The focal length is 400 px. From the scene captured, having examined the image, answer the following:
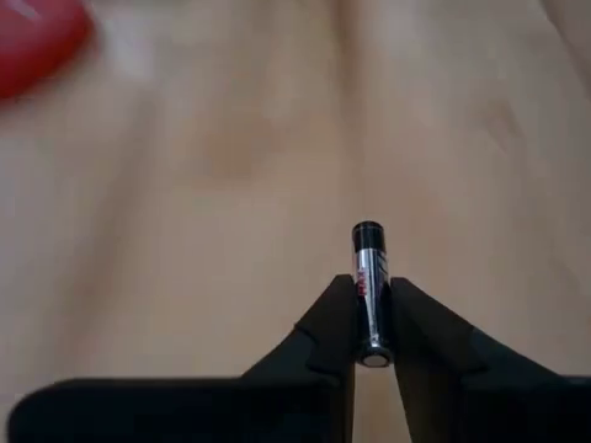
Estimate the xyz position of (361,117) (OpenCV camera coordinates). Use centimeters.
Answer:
(3.7, -5.7, 21.8)

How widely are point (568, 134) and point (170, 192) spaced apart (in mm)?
202

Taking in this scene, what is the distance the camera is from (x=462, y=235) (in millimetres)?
164

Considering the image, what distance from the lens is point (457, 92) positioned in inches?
8.40

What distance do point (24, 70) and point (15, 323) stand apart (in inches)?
8.03

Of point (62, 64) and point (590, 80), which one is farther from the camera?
point (62, 64)

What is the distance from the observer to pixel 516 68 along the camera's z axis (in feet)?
0.705

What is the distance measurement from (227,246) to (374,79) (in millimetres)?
133

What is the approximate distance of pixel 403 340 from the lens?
0.272 ft

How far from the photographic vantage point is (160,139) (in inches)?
9.53

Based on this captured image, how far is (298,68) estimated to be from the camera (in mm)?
255

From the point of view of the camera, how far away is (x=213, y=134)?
0.235 metres

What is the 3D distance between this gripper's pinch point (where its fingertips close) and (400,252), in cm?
6.3

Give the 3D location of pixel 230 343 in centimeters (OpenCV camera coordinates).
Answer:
(-2.5, 4.8, 16.0)

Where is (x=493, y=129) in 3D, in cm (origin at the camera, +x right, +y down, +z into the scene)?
(10.0, -4.7, 19.3)

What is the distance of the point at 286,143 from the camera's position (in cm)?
21.8

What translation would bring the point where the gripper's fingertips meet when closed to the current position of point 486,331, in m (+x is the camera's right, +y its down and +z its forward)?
(0.050, 0.021, 0.032)

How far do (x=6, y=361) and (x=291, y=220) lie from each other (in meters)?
0.133

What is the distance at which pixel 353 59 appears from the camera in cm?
25.0

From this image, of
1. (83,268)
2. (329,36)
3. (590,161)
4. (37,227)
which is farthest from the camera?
(329,36)

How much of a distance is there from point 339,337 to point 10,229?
221 mm

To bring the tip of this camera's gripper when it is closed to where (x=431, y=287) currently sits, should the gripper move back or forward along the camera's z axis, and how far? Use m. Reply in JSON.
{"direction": "forward", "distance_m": 0.046}

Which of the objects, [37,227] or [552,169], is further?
[37,227]

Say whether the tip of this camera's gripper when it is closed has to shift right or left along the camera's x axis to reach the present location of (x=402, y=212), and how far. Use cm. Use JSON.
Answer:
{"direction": "right", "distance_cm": 2.8}

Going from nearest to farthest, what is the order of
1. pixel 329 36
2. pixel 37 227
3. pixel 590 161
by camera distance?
1. pixel 590 161
2. pixel 37 227
3. pixel 329 36

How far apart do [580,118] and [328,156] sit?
0.128m
